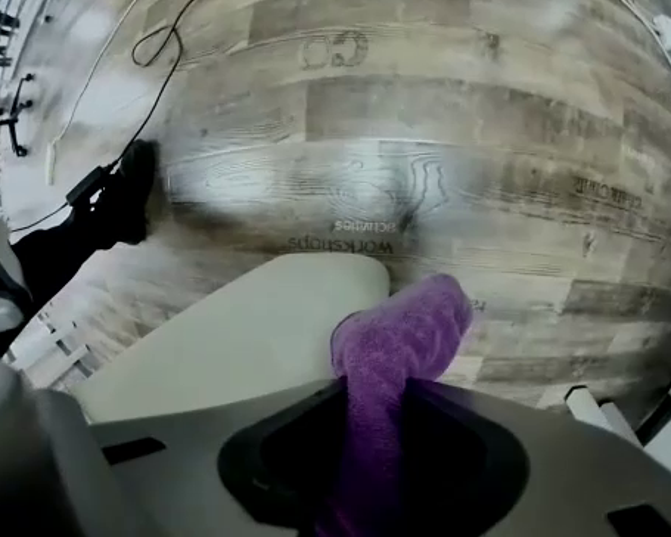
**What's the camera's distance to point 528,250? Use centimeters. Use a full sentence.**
The picture puts point 528,250 at a depth of 28.7 centimetres.

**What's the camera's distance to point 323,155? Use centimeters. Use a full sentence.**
The picture puts point 323,155 at a depth of 33.8 centimetres.

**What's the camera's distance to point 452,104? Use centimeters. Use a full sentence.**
The picture puts point 452,104 at a depth of 25.3 centimetres.

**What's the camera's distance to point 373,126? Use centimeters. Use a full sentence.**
The picture puts point 373,126 at a depth of 30.0 centimetres.

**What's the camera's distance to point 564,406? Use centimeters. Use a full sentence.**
The picture puts point 564,406 at a depth of 37.0 centimetres.

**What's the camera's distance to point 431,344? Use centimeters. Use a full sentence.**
The picture puts point 431,344 at a depth of 9.4 centimetres.

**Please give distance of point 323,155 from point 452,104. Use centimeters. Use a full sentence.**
The direct distance between point 323,155 and point 452,104 works out to 21.2 centimetres.

